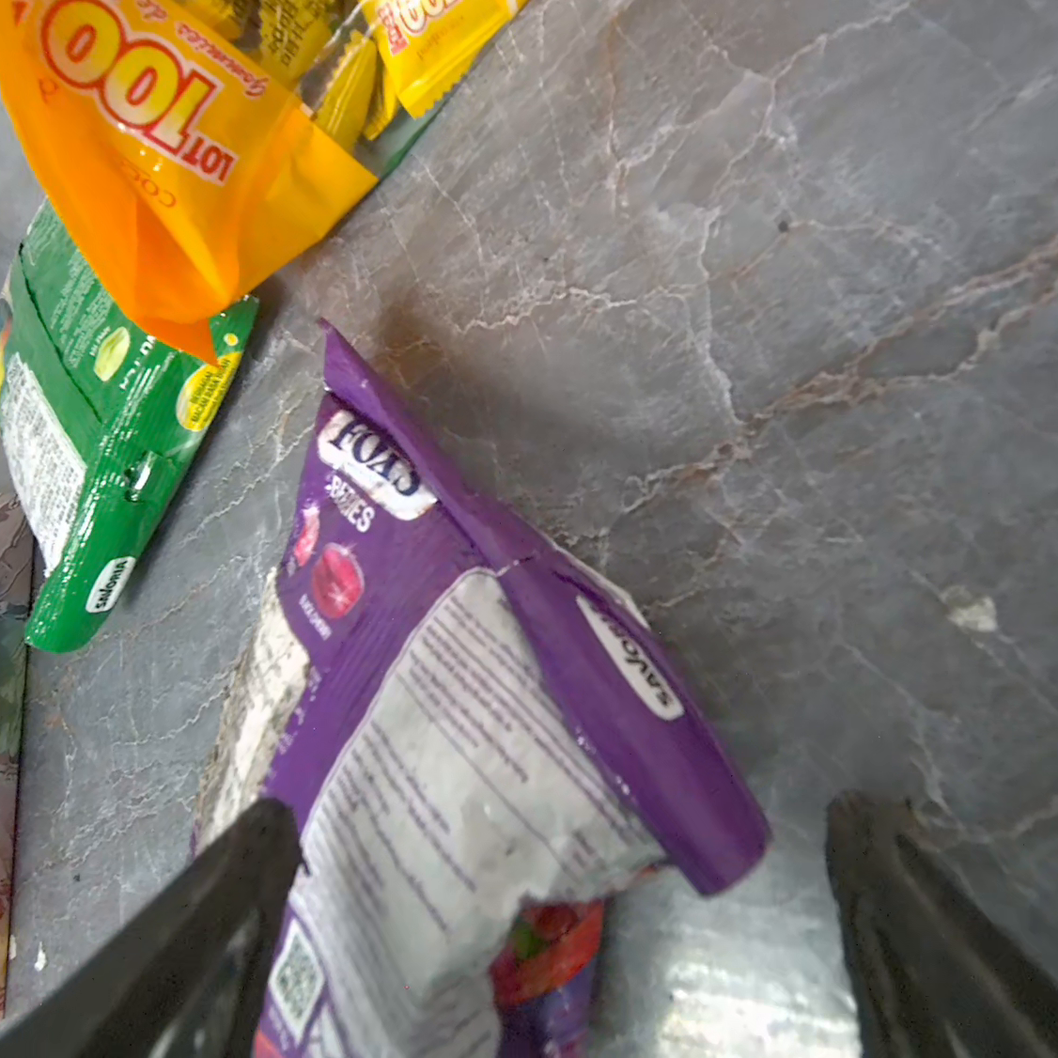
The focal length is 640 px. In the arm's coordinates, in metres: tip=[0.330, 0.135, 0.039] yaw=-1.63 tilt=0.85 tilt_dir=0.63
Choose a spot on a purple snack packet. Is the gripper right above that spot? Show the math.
Purple snack packet: at (465, 715)
Where the gripper would land: (547, 835)
Gap right in the image ≈ -0.010 m
Gap up in the image ≈ 0.016 m
Image right, in the arm's axes = (cos(yaw), sin(yaw)) = (cos(-1.63), sin(-1.63)) = (-0.059, -0.998)
Image up, in the arm's axes = (-sin(yaw), cos(yaw)) = (0.998, -0.059)
Move = gap right * image right + gap up * image up = -0.010 * (-0.059, -0.998) + 0.016 * (0.998, -0.059) = (0.017, 0.009) m
Target = tip + move = (0.330, 0.135) + (0.017, 0.009) = (0.347, 0.144) m
Distance to move = sqrt(0.017^2 + 0.009^2) = 0.019 m
Lined up (within 0.02 m)? 0.019 < 0.02, so yes
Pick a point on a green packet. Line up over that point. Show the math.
Green packet: at (101, 402)
Where the gripper would land: (547, 835)
Gap right in the image ≈ -0.169 m
Gap up in the image ≈ 0.087 m
Image right, in the arm's axes = (cos(yaw), sin(yaw)) = (cos(-1.63), sin(-1.63)) = (-0.059, -0.998)
Image up, in the arm's axes = (-sin(yaw), cos(yaw)) = (0.998, -0.059)
Move = gap right * image right + gap up * image up = -0.169 * (-0.059, -0.998) + 0.087 * (0.998, -0.059) = (0.097, 0.164) m
Target = tip + move = (0.330, 0.135) + (0.097, 0.164) = (0.427, 0.299) m
Distance to move = sqrt(0.097^2 + 0.164^2) = 0.191 m
Lined up before moving (within 0.02 m)? 0.191 >= 0.02, so no
